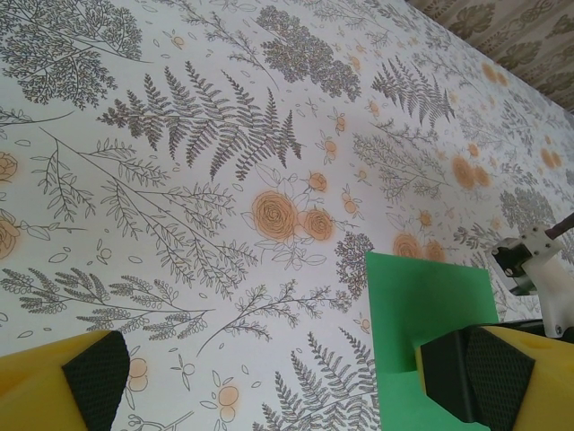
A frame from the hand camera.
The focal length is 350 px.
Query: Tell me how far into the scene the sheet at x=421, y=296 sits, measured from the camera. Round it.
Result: ~0.33 m
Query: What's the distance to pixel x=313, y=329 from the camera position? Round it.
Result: ~0.26 m
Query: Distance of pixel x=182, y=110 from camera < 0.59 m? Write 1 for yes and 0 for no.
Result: 1
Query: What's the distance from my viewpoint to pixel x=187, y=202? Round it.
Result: ~0.24 m
